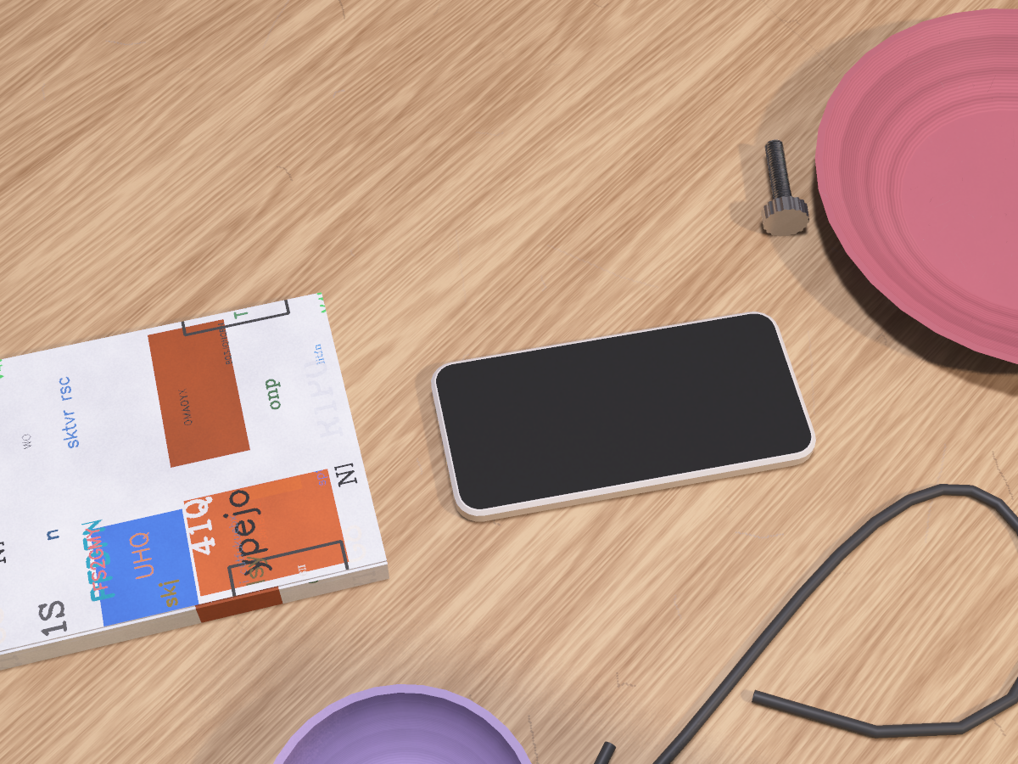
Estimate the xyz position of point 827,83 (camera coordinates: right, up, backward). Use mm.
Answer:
(142, 133, -716)

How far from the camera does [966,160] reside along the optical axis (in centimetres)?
68.9

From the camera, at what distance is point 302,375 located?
0.620 metres

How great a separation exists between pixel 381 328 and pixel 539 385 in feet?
0.232

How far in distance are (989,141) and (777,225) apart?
0.355 ft

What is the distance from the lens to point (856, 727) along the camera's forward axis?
1.841ft

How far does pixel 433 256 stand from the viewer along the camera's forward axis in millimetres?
666

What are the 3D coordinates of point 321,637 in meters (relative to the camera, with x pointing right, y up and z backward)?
(-0.068, -0.092, -0.580)

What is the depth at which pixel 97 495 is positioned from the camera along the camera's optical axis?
593 mm

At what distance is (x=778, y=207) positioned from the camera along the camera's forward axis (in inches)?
25.93

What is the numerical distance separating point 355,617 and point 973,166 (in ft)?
1.074

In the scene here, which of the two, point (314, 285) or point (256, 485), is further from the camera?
point (314, 285)

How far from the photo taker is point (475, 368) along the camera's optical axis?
0.629m

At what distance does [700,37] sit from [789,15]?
44mm

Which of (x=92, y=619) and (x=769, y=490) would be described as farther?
(x=769, y=490)

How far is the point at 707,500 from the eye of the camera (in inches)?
24.02

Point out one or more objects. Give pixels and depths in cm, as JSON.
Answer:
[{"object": "bolt", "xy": [783, 205], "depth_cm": 65.8}]

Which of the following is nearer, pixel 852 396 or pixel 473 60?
pixel 852 396
